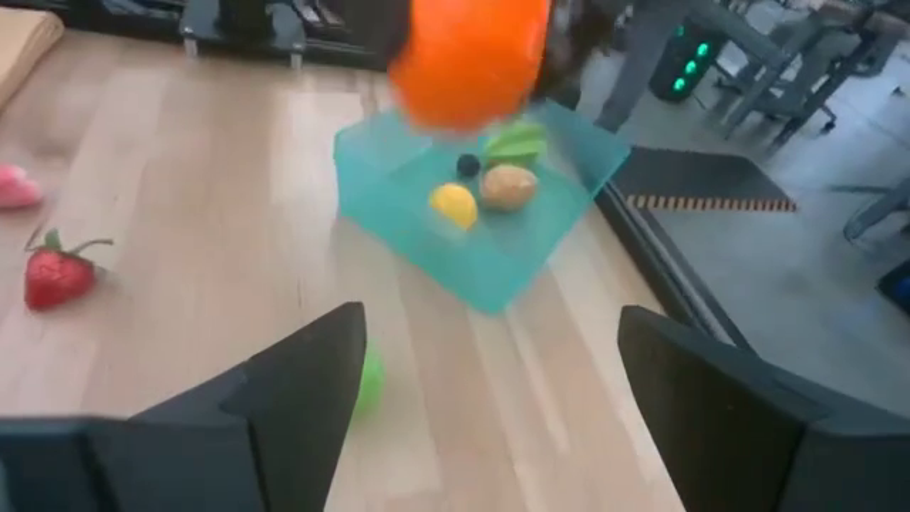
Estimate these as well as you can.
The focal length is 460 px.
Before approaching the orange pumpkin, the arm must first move 0.01 meters left and 0.06 meters up.
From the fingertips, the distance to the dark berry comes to 0.37 meters.
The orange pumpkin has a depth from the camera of 0.12 meters.
